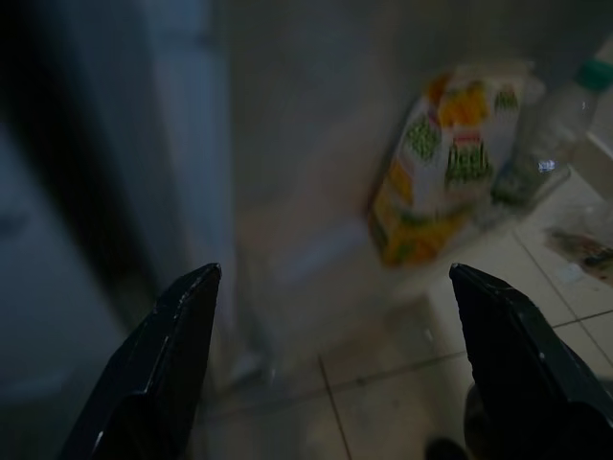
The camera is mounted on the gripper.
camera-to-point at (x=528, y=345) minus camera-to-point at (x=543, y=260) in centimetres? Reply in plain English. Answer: That's about -80.2 cm.
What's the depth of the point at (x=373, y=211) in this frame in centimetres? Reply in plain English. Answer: Close to 39.9 cm.
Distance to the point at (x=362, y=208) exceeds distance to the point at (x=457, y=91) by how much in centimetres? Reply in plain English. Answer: by 11.7 cm
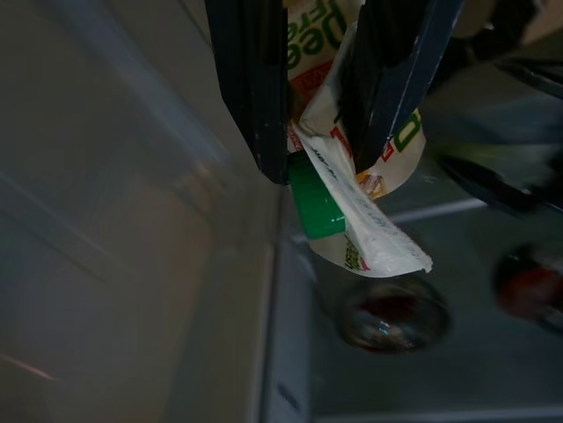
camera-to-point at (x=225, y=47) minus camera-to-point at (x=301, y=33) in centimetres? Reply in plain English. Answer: That's about -4.1 cm.
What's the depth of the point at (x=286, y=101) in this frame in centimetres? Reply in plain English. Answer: Close to 7.9 cm.
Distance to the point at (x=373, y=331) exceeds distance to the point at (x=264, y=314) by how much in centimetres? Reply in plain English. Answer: by 20.4 cm
